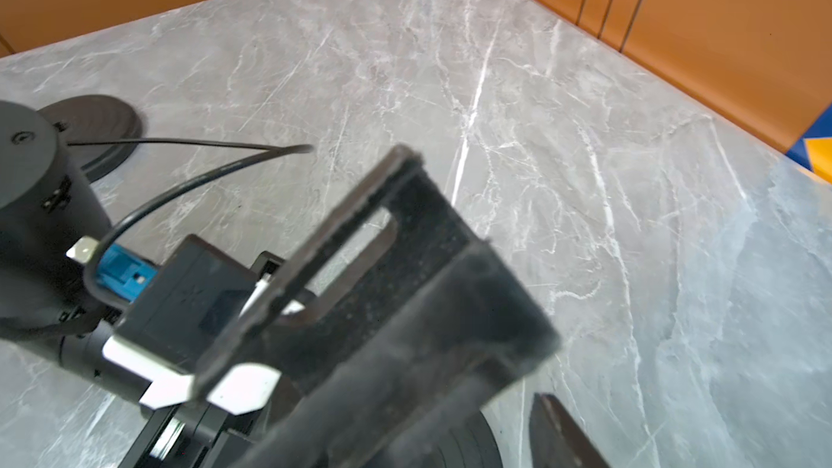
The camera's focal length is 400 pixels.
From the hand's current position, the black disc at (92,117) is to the left.
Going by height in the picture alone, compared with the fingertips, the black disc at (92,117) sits higher.
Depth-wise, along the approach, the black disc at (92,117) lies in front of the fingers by 0.296 m.
